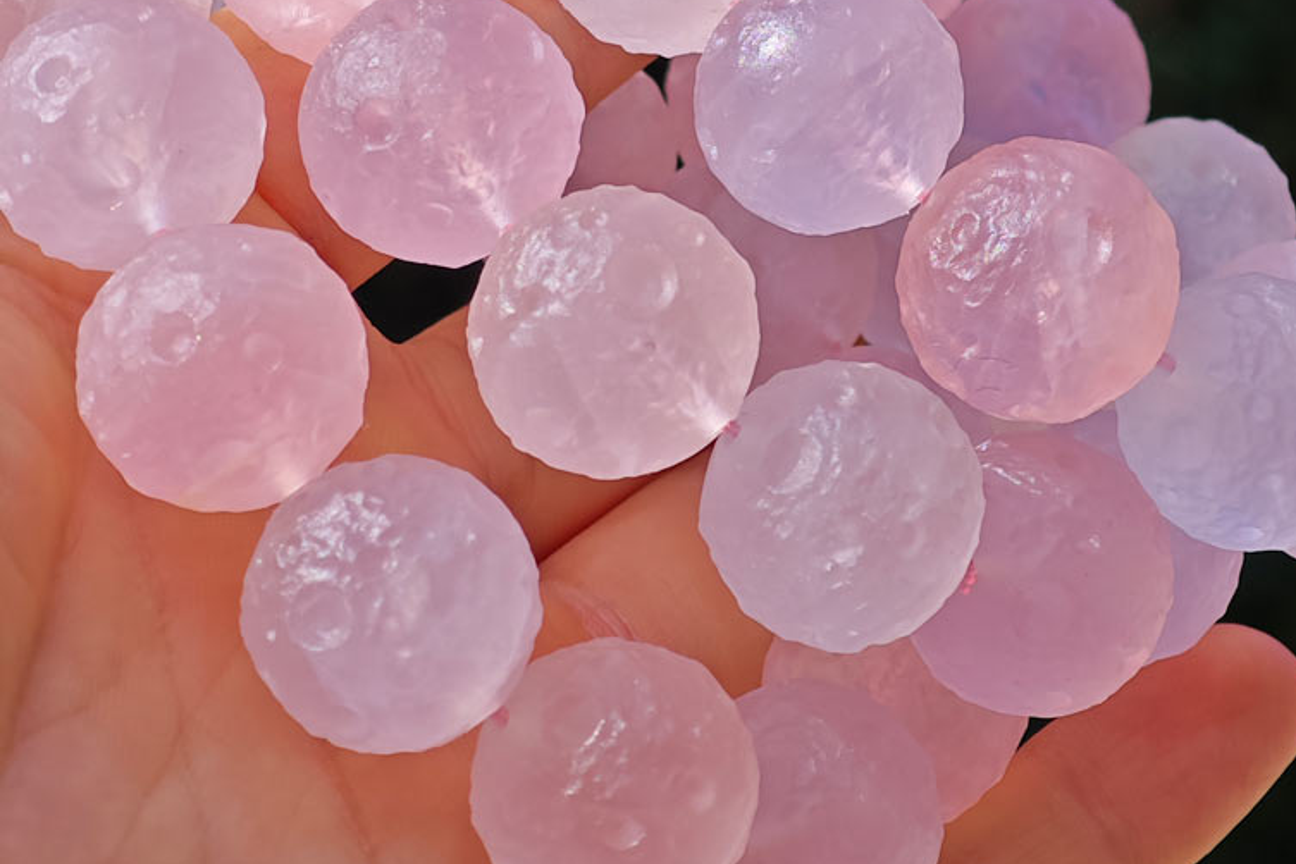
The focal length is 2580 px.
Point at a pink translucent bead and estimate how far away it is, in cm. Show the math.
Pixel: (391, 603)
Edge pixels: (281, 703), (501, 503)
Size in the image = √((501 - 281)² + (703 - 503)²) = 297 px
True size ≈ 2.1 cm
Depth = focal length · true size / size in the image = 2580 · 2.1 / 297 = 18.2 cm
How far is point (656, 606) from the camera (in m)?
0.206
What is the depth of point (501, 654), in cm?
18.4
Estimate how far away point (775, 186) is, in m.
0.193
